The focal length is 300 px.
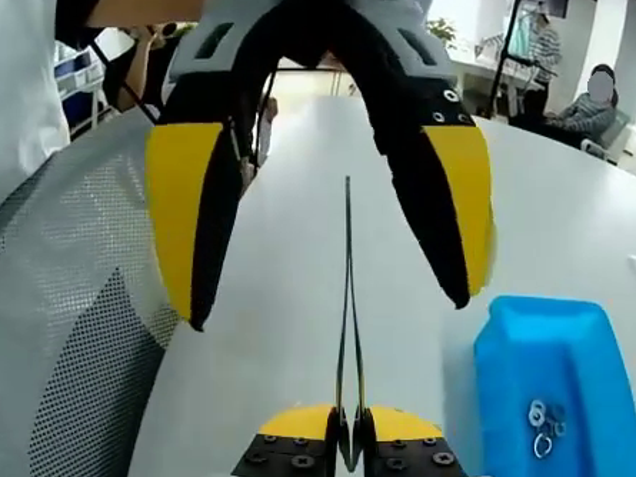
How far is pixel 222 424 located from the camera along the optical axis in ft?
0.553

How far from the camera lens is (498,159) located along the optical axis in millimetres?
456

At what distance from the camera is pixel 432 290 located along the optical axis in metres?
0.250

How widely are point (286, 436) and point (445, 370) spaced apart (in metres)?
0.161

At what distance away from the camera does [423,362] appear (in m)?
0.200

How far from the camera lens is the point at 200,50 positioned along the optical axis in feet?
0.264

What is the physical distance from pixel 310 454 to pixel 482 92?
2.779m

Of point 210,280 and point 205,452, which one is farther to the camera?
point 205,452

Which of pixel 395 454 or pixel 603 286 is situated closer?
pixel 395 454

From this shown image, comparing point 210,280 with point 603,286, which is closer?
point 210,280

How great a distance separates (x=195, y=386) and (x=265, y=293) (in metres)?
0.098

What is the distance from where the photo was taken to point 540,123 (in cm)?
155.0

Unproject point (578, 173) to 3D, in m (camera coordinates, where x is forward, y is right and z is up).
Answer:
(0.464, 0.553, 0.164)

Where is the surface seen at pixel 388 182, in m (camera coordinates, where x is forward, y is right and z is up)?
(0.381, 0.089, 0.075)

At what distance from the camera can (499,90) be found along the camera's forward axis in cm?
177.5

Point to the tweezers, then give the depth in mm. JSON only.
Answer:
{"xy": [350, 296], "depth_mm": 247}

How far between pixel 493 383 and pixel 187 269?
192mm

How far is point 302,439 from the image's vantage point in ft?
0.244
